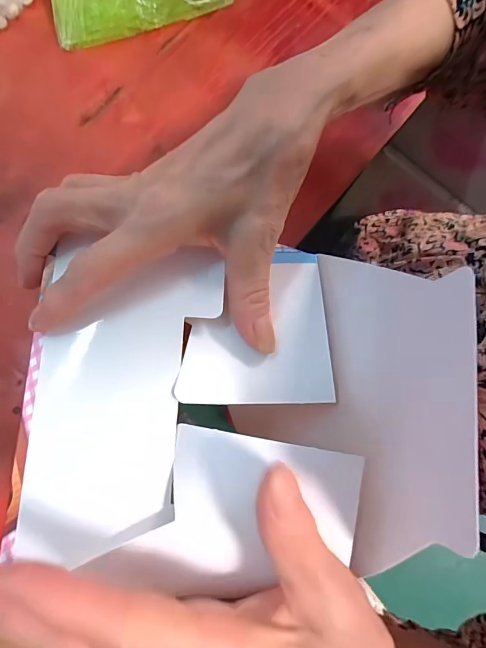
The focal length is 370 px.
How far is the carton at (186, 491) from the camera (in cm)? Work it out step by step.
Edges: (23, 422), (475, 422)
Actual span ≈ 20.1 cm
Span in pixels = 475 - 23 = 452 px
Distance = focal length · actual span / span in pixels = 370 · 20.1 / 452 = 16.5 cm
